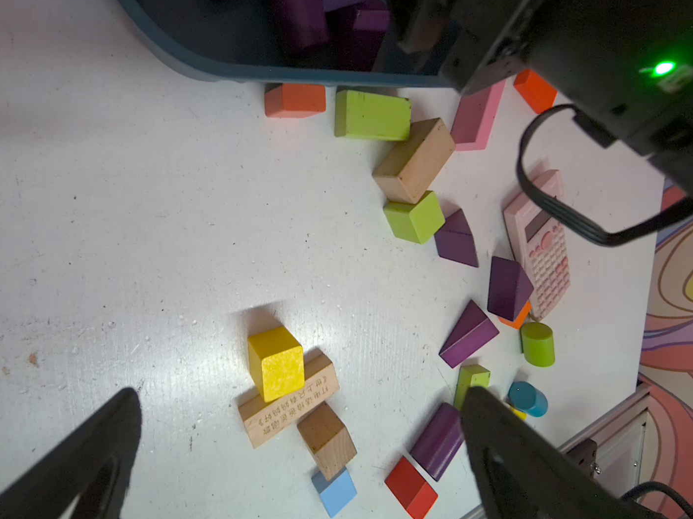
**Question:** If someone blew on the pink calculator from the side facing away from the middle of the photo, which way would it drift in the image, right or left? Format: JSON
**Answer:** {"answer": "left"}

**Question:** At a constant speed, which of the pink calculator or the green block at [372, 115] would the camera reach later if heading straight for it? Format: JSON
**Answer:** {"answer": "the pink calculator"}

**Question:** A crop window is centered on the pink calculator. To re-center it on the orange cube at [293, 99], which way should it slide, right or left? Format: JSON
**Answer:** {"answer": "left"}

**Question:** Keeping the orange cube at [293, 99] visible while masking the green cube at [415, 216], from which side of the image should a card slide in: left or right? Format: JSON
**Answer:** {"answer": "right"}

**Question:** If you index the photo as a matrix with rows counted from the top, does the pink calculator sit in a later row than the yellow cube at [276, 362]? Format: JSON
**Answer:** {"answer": "no"}

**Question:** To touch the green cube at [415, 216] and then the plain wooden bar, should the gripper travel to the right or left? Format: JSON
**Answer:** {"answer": "left"}

